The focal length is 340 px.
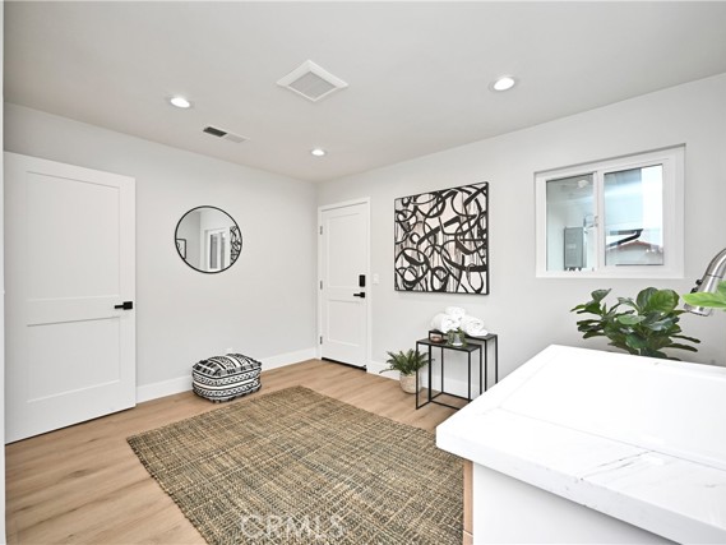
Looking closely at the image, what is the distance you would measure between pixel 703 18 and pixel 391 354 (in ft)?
9.61

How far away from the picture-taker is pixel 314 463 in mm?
2069

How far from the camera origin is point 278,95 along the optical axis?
87.8 inches

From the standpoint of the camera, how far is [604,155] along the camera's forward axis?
2.47 meters

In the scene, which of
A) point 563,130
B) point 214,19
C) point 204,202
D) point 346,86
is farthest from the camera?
point 204,202

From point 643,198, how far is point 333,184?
3048 mm

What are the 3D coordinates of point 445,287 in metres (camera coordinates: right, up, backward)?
(0.79, -0.15, -3.26)

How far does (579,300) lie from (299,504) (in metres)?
2.33

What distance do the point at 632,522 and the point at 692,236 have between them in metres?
2.46

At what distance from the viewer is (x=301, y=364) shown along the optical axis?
167 inches

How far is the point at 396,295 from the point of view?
145 inches

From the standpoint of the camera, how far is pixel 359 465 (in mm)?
2064

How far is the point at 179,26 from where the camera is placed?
63.0 inches

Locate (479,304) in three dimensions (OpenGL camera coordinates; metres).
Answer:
(1.04, -0.29, -3.09)

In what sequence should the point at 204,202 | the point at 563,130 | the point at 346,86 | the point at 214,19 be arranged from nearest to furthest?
the point at 214,19
the point at 346,86
the point at 563,130
the point at 204,202

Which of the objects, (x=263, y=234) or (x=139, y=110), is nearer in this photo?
(x=139, y=110)

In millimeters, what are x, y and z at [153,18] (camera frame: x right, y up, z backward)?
(-975, 1181, -1546)

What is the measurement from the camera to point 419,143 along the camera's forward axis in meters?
3.11

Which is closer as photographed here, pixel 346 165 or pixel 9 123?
pixel 9 123

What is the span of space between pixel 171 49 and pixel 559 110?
8.35ft

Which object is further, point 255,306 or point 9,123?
point 255,306

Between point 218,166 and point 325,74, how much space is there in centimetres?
200

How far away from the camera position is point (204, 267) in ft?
11.3
